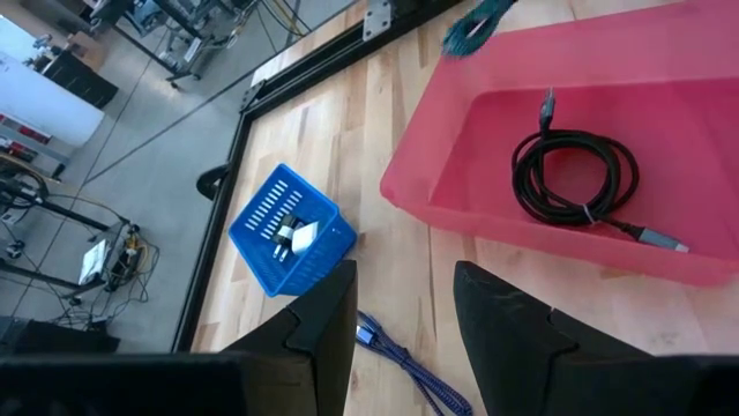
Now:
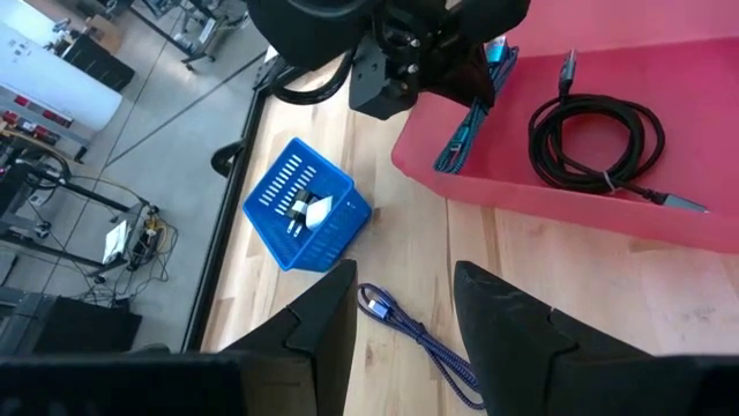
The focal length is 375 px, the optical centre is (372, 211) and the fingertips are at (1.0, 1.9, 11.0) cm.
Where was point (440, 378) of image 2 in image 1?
[424, 403]
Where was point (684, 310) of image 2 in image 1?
[650, 334]
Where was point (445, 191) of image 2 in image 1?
[428, 219]
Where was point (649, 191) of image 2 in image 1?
[626, 224]
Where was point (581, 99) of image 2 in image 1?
[561, 135]
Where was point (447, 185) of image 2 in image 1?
[430, 214]
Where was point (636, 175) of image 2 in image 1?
[614, 208]
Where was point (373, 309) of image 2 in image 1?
[358, 334]
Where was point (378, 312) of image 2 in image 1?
[363, 338]
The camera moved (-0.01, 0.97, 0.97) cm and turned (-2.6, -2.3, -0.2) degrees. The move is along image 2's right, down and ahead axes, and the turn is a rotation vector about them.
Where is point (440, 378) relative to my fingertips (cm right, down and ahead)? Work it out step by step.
In image 1: (424, 403)
Lens distortion: small
With the camera's turn undone = (424, 403) rotated by (2.6, 2.3, 0.2) degrees = (437, 383)
Shift in y = 383 − 378 = 5 px, too small to triangulate
Depth ≈ 29.0 cm
Right of the camera = (x − centre x) × depth ÷ focal length = (440 − 372) × 29.0 ÷ 375 = 5.3 cm
Down from the camera = (y − centre y) × depth ÷ focal length = (378 − 211) × 29.0 ÷ 375 = 12.9 cm
From the fingertips = (right, down, depth) − fingertips = (5.3, 12.9, 29.0) − (1.0, 1.9, 11.0) = (4.3, 11.0, 18.0) cm
Between the fingers? no
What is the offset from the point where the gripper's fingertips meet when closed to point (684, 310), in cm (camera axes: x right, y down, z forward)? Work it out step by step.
In image 1: (650, 334)
Lens distortion: small, but there's too little parallax to triangulate reliably
Depth ≈ 22.2 cm
Right of the camera ≈ 18.7 cm
Down from the camera ≈ 5.9 cm
From the fingertips = (right, down, depth) − fingertips = (18.7, 5.9, 22.2) − (1.0, 1.9, 11.0) = (17.7, 4.0, 11.2) cm
Between the fingers? no
